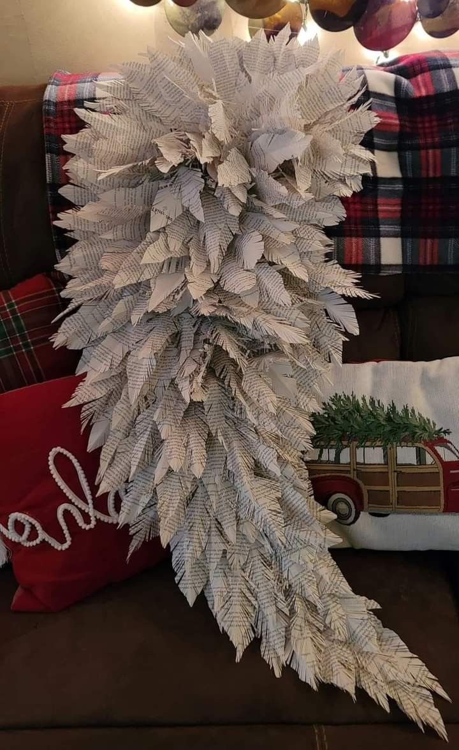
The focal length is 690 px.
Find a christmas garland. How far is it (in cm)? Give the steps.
Position in the image: (229, 338)
Opposite edges: (187, 39), (276, 674)
Apparent size = √((276 - 187)² + (674 - 39)²) = 641 px
Real size ≈ 100.3 cm
Distance from the camera = focal length × real size / apparent size = 690 × 100.3 / 641 = 108.0 cm
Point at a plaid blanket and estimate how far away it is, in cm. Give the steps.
Position in the image: (59, 126)
Opposite edges: (58, 259), (70, 73)
Apparent size = √((70 - 58)² + (259 - 73)²) = 186 px
Real size ≈ 36.3 cm
Distance from the camera = focal length × real size / apparent size = 690 × 36.3 / 186 = 134.7 cm
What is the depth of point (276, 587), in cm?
115.0
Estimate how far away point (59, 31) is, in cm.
142.4
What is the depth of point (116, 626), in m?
1.187
